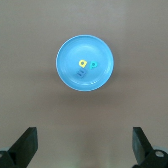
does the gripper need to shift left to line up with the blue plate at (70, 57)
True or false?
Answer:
true
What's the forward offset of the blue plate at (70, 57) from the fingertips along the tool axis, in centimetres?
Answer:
41.8 cm
